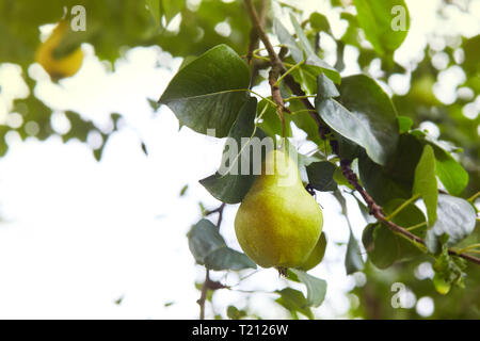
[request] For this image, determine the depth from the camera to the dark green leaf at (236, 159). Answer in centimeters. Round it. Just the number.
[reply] 56
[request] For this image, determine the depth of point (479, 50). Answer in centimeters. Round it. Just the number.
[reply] 81
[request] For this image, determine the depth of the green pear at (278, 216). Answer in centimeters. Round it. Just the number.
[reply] 53
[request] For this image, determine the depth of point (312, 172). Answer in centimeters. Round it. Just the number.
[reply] 60
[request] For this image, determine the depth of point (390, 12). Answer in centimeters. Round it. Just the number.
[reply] 66
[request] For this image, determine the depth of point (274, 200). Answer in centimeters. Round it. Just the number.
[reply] 54
